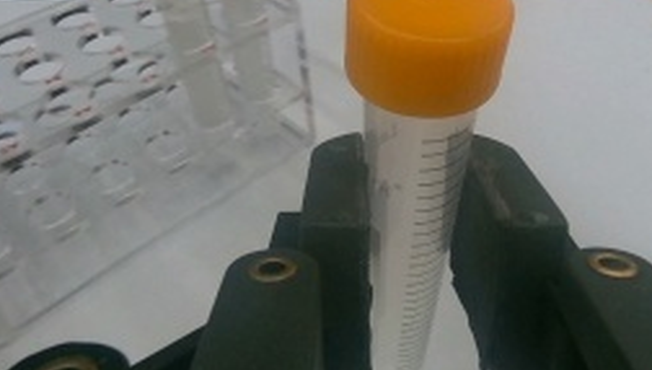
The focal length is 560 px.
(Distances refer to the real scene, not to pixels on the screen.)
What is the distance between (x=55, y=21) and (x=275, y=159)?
0.343ft

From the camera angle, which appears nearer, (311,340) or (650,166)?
(311,340)

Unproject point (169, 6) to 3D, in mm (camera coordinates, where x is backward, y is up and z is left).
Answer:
(-200, 62, 54)

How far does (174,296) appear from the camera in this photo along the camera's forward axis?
0.719 ft

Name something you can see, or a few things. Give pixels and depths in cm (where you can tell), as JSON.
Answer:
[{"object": "rack", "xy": [14, 177]}, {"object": "tube", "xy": [417, 216], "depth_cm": 8.1}]

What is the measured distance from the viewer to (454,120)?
0.067m

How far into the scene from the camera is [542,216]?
74 mm

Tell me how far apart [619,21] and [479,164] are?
29.4 centimetres

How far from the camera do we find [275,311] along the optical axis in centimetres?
6.5

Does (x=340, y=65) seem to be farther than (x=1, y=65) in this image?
Yes

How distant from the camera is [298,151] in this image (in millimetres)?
268

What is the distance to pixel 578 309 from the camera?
6.6 centimetres

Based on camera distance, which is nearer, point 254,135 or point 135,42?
point 135,42

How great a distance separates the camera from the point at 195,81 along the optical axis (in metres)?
0.217

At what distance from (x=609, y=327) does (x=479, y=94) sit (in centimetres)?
2.9

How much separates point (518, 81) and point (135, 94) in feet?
0.630

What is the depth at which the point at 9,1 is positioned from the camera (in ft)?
1.270

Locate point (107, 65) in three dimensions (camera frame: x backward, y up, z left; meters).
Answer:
(-0.206, 0.042, 0.077)
